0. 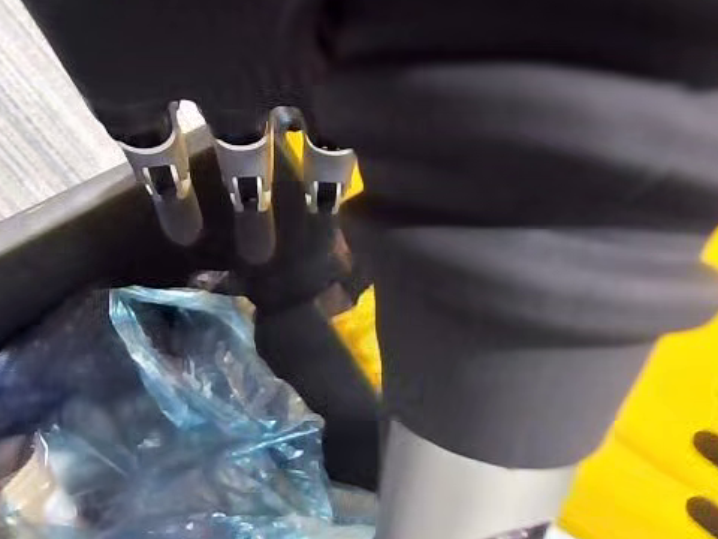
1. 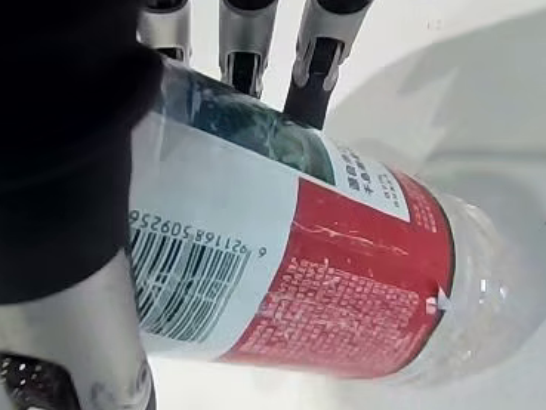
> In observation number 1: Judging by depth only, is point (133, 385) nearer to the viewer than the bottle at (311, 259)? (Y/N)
Y
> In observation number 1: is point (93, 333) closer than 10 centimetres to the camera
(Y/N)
Y
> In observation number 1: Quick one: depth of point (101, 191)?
Somewhere near 5.5 centimetres.
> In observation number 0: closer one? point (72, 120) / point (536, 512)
Point (536, 512) is nearer.
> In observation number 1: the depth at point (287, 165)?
Close to 10.5 centimetres.
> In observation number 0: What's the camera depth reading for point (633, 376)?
I'd estimate 7.6 centimetres.
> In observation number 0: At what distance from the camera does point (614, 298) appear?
Looks like 6.4 centimetres.
